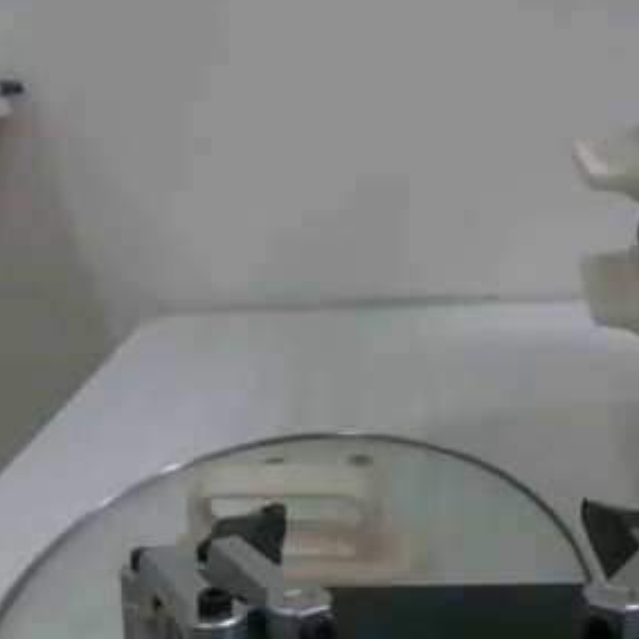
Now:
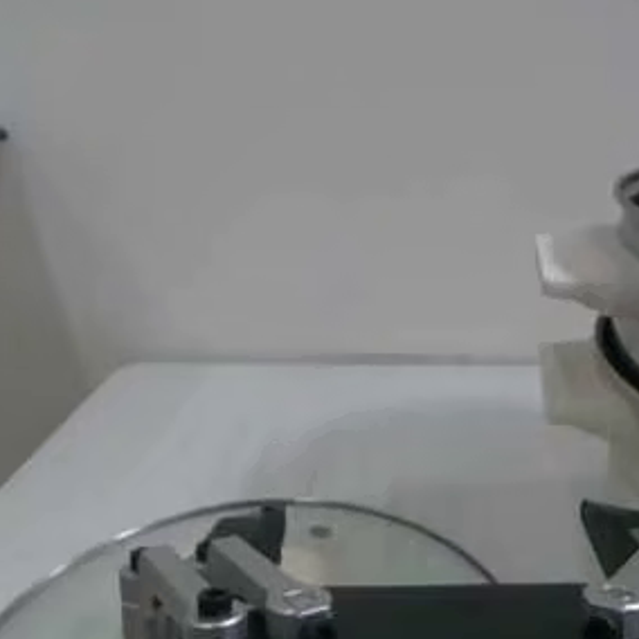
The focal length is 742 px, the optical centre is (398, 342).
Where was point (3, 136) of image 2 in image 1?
[18, 89]
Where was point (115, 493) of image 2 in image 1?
[151, 436]
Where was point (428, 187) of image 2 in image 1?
[451, 122]
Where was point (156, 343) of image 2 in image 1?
[182, 295]
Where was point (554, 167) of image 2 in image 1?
[580, 95]
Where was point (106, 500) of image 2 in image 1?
[143, 442]
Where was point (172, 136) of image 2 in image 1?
[188, 80]
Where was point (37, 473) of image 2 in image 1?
[72, 420]
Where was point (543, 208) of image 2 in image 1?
[570, 138]
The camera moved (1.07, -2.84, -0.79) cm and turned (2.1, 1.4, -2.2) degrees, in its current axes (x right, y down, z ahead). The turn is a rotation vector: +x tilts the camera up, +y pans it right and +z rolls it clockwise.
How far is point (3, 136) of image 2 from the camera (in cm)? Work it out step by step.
Match in image 1: (18, 89)
Lens distortion: small
Without the rotation = (18, 89) rotated by (-2.1, -1.4, 2.2) degrees = (9, 101)
Shift in y = 101 − 136 = -35 px
Pixels from centre = 101 − 342 = -241 px
Depth = (focal length × move down − pixels from centre × move ahead) / shift = (742 × (-2.84) − (-241) × (-0.79)) / (-35) = (-2107.28 − 190.39) / (-35) = -2297.67 / (-35) = 65.6 cm
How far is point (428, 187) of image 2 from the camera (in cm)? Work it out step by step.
Match in image 1: (451, 122)
Lens distortion: small
Without the rotation = (451, 122) rotated by (-2.1, -1.4, 2.2) degrees = (440, 153)
Shift in y = 153 − 187 = -34 px
Pixels from centre = 153 − 342 = -189 px
Depth = (focal length × move down − pixels from centre × move ahead) / shift = (742 × (-2.84) − (-189) × (-0.79)) / (-34) = (-2107.28 − 149.31) / (-34) = -2256.59 / (-34) = 66.4 cm
